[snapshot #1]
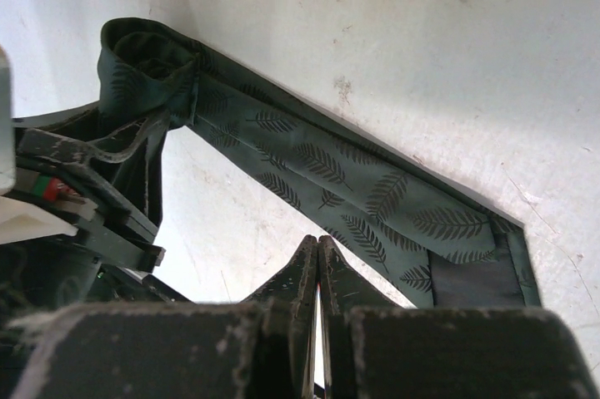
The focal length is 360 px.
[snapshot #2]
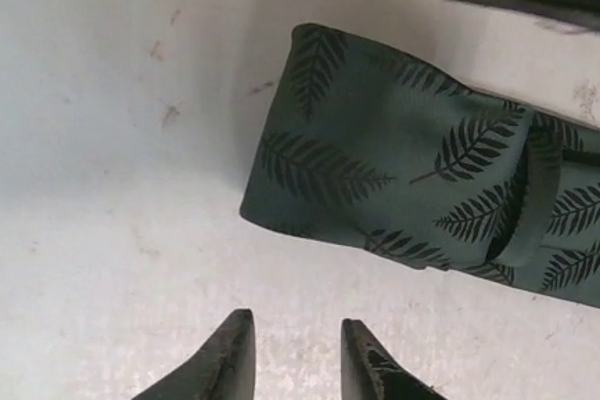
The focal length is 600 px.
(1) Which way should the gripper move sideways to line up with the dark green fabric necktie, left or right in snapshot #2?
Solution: Right.
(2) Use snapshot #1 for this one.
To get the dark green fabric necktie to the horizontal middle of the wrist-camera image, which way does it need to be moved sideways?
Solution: Left.
